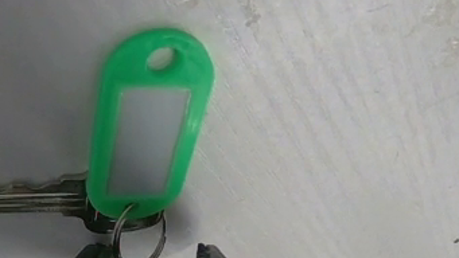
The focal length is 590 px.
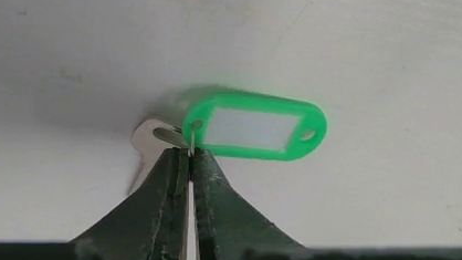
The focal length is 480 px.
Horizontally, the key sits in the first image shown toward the left.
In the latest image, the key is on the left.
